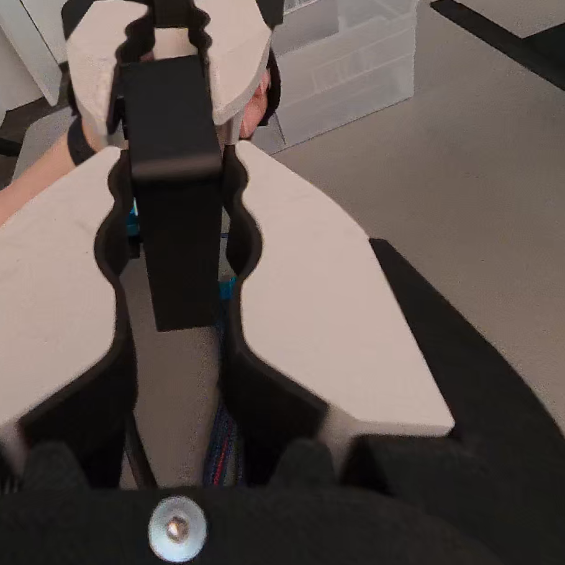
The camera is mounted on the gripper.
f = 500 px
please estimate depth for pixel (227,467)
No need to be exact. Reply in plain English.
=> From the viewpoint of this photo, pixel (227,467) is 33 cm away.
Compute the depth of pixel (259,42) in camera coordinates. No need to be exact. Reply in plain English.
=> The z-distance from the camera to pixel (259,42) is 16 cm.
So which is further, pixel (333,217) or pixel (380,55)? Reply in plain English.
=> Of pixel (333,217) and pixel (380,55), the one sitting further away is pixel (380,55).
